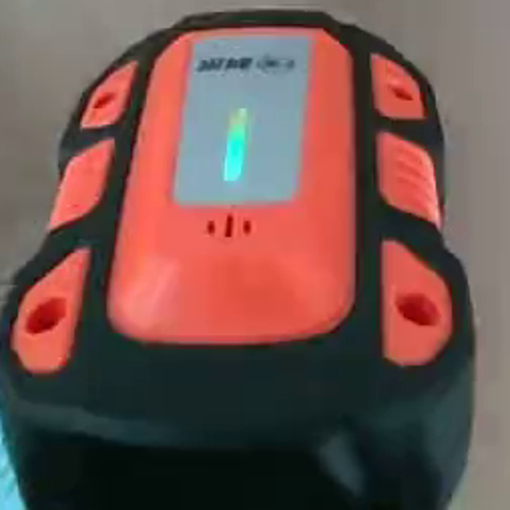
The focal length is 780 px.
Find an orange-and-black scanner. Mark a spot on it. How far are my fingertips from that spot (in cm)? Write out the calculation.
Where the fingertips would meet: pixel (267, 464), depth ≈ 15.6 cm
Orange-and-black scanner: pixel (233, 340), depth ≈ 10.1 cm
Forward = object depth - fingertip depth = 10.1 - 15.6 = -5.5 cm
Right of the fingertips ≈ -0.1 cm
Down from the fingertips ≈ -3.5 cm
Straight-line distance = √(forward² + right² + down²) = √((-5.5)² + (-0.1)² + (-3.5)²) = 6.5 cm
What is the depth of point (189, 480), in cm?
9.3
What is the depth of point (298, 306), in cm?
10.4
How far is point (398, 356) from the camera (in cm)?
10.1
